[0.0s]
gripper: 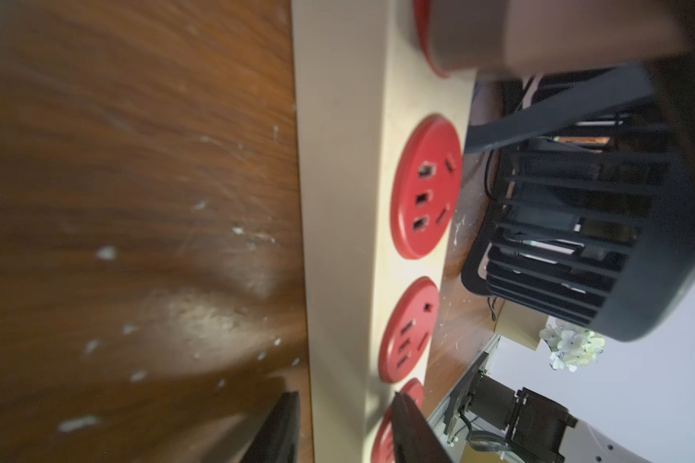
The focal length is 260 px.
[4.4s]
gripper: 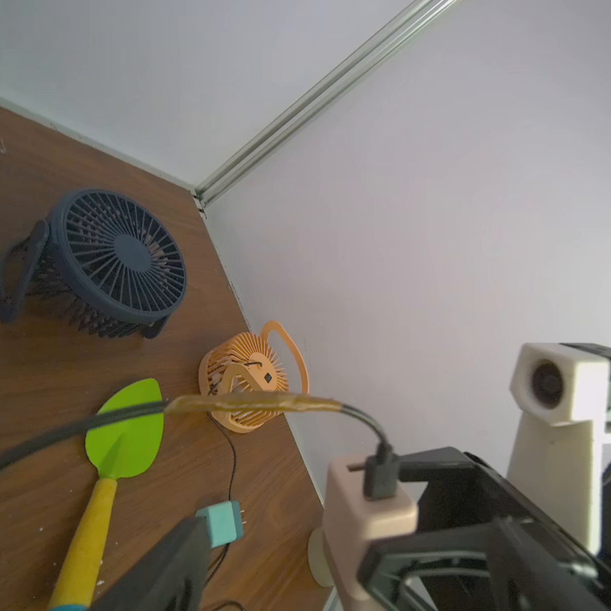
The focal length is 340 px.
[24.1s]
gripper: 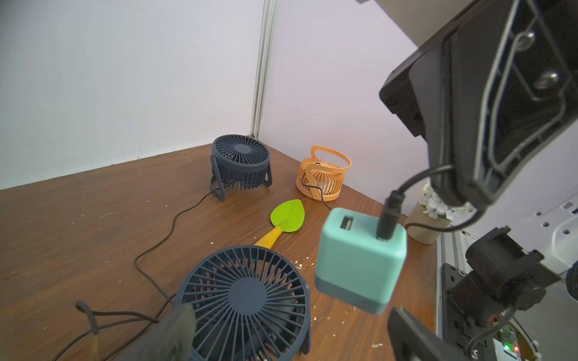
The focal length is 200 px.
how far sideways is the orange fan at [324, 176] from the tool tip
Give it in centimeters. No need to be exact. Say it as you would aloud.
Right nine centimetres.

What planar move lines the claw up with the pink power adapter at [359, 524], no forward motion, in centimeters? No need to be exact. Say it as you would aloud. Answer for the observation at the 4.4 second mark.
Right one centimetre, then down four centimetres.

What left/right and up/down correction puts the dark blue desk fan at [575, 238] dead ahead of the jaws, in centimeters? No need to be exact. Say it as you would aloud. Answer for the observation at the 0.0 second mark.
Right ten centimetres, then up four centimetres.

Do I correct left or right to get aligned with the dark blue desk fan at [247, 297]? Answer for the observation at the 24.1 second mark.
Left.

